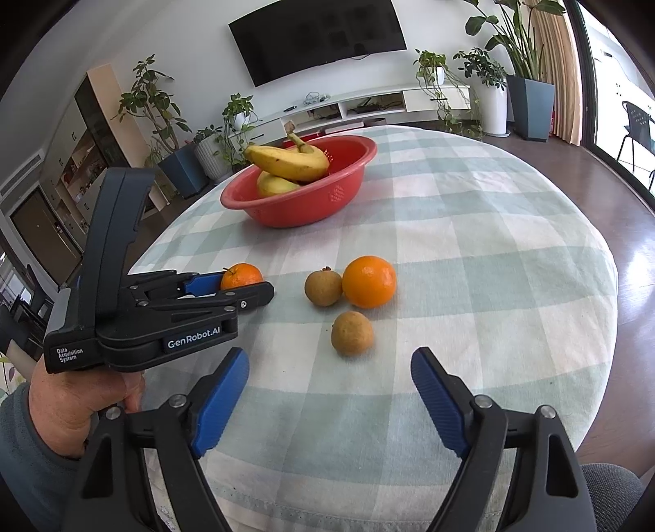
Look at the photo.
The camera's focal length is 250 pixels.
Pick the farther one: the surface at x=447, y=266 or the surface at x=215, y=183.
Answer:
the surface at x=215, y=183
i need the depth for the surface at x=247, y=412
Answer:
145 millimeters
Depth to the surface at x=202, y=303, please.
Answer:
144 millimeters
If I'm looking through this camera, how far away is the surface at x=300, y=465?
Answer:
112 millimeters
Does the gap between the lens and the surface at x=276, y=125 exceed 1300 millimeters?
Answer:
yes
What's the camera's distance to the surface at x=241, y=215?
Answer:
348 millimeters
